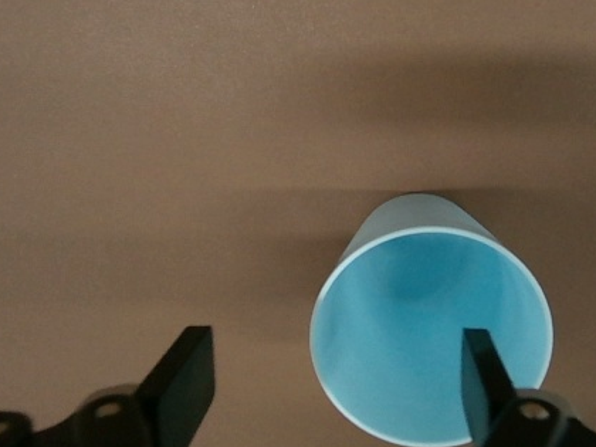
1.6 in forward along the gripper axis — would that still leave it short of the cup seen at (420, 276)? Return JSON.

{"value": true}

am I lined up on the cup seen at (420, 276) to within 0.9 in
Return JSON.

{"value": false}

